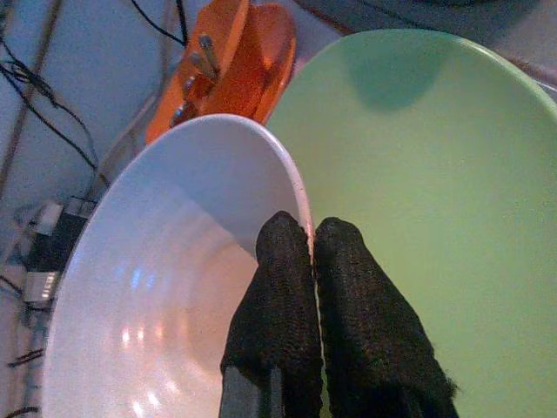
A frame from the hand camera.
### From where the camera is, is the white bowl at (166, 286) the more distant one compared to the green plate at (434, 175)? Answer yes or no.
yes

### I'm trying to figure out if the surface at (465, 297) or the surface at (192, 277) is closer to the camera. Which? Reply in plain English.
Closer: the surface at (465, 297)

### Give me the depth of the surface at (206, 162). (Unit: centimeters) Reply in plain English.
Maybe 16.1 cm.

### Which is farther away in this picture, the surface at (117, 138) or the surface at (553, 294)? Reply in plain English.
The surface at (117, 138) is further.

### Along the viewing direction, how far away is the surface at (503, 257), in centimeters? Reply in plain English.
11.2 cm or so.

### Checking: how far is the surface at (430, 155) from my camera right now, in centimeters? Reply in plain English.
Estimated at 14.7 cm.

